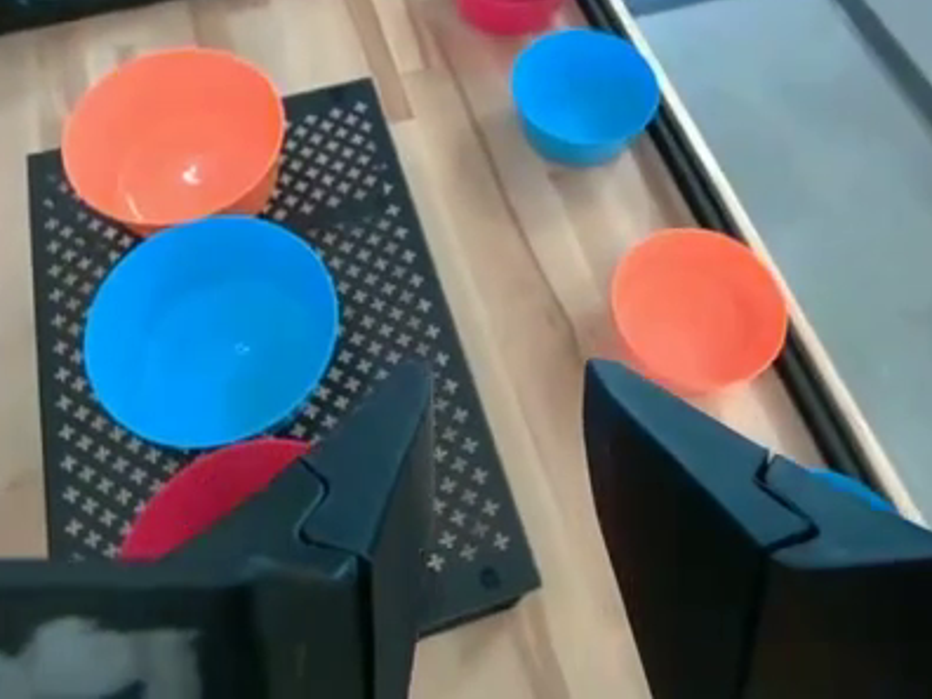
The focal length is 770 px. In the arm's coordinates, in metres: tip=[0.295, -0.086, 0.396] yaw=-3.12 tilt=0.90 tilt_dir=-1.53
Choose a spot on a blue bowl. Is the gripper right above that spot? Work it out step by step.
Blue bowl: at (212, 309)
Where the gripper would land: (489, 653)
Gap right in the image ~ -0.142 m
Gap up in the image ~ 0.148 m
Image right, in the arm's axes = (cos(yaw), sin(yaw)) = (cos(-3.12), sin(-3.12)) = (-1.000, -0.022)
Image up, in the arm's axes = (-sin(yaw), cos(yaw)) = (0.022, -1.000)
Move = gap right * image right + gap up * image up = -0.142 * (-1.000, -0.022) + 0.148 * (0.022, -1.000) = (0.145, -0.145) m
New position = tip + move = (0.295, -0.086) + (0.145, -0.145) = (0.440, -0.231) m
Distance to move = sqrt(0.145**2 + (-0.145)**2) = 0.205 m
Lined up (within 0.02 m)? 0.205 >= 0.02, so no
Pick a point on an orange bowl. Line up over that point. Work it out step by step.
Orange bowl: at (170, 144)
Where the gripper would land: (489, 653)
Gap right in the image ~ -0.187 m
Gap up in the image ~ 0.262 m
Image right, in the arm's axes = (cos(yaw), sin(yaw)) = (cos(-3.12), sin(-3.12)) = (-1.000, -0.022)
Image up, in the arm's axes = (-sin(yaw), cos(yaw)) = (0.022, -1.000)
Move = gap right * image right + gap up * image up = -0.187 * (-1.000, -0.022) + 0.262 * (0.022, -1.000) = (0.193, -0.258) m
New position = tip + move = (0.295, -0.086) + (0.193, -0.258) = (0.488, -0.344) m
Distance to move = sqrt(0.193**2 + (-0.258)**2) = 0.322 m
Lined up before the move (within 0.02 m)? 0.322 >= 0.02, so no
